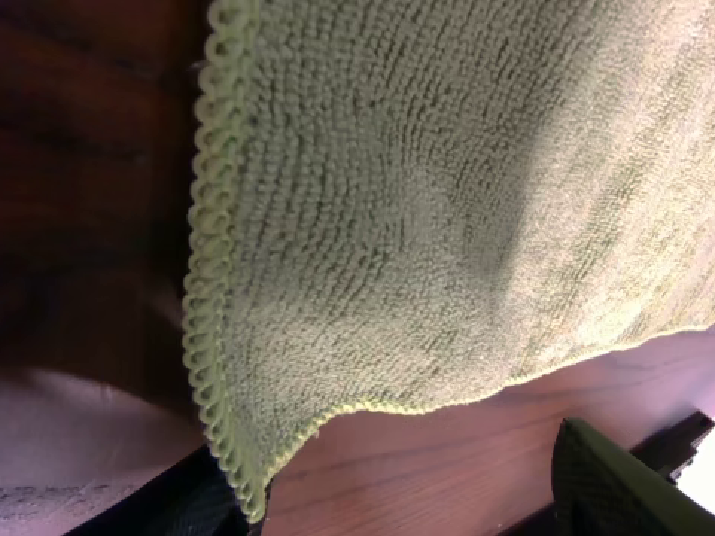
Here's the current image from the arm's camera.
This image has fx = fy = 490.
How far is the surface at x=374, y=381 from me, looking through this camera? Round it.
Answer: ~10 centimeters
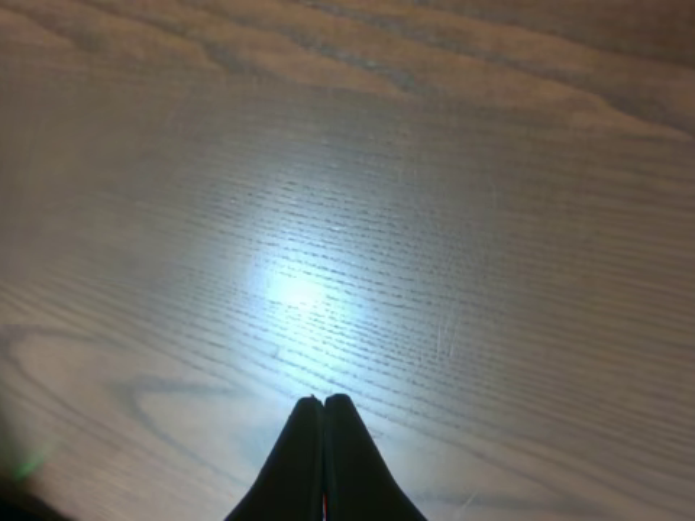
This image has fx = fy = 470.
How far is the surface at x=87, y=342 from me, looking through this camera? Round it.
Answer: ~31 centimeters
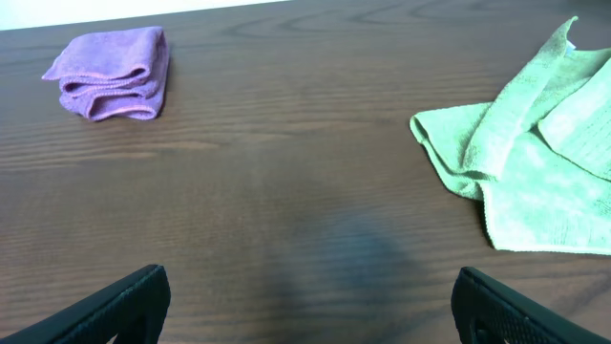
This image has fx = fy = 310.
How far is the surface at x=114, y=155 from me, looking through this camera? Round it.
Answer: ~31 centimeters
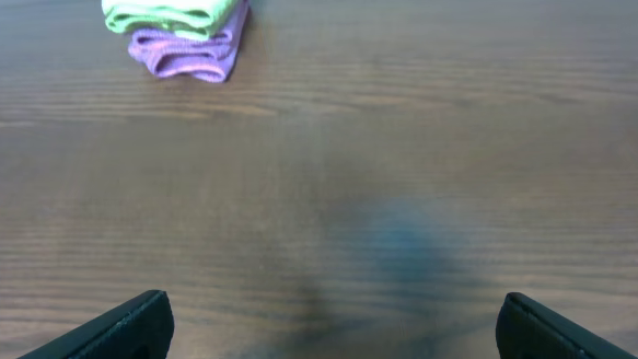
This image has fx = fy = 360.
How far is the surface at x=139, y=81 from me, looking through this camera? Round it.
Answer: ~36 centimeters
